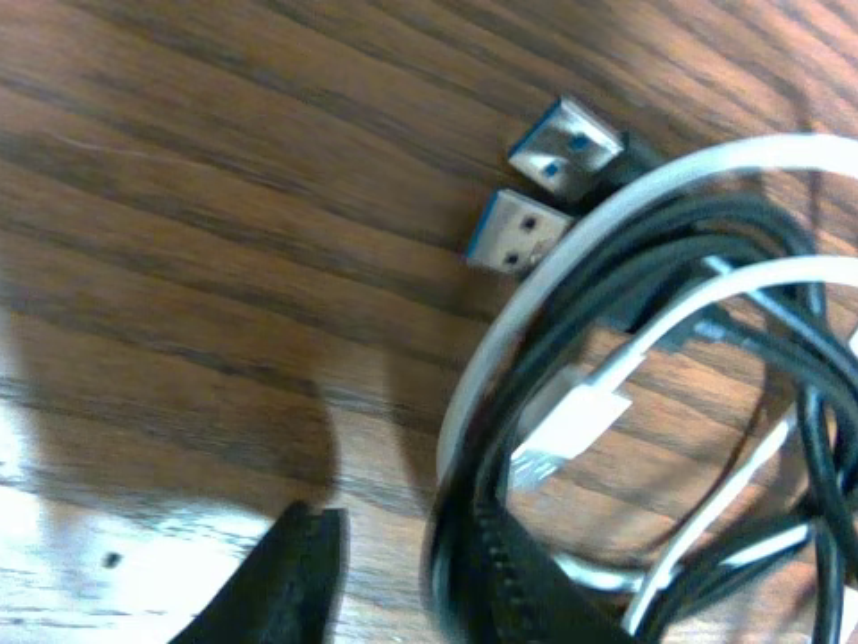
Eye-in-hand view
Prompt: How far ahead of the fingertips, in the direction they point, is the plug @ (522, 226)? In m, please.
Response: 0.023 m

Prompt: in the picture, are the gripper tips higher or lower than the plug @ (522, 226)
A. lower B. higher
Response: A.

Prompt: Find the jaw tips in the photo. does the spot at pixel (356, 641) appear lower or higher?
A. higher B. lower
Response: B.

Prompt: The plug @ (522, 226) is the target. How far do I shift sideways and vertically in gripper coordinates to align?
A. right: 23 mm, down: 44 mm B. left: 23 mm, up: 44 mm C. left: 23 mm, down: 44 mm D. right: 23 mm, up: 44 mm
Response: D.

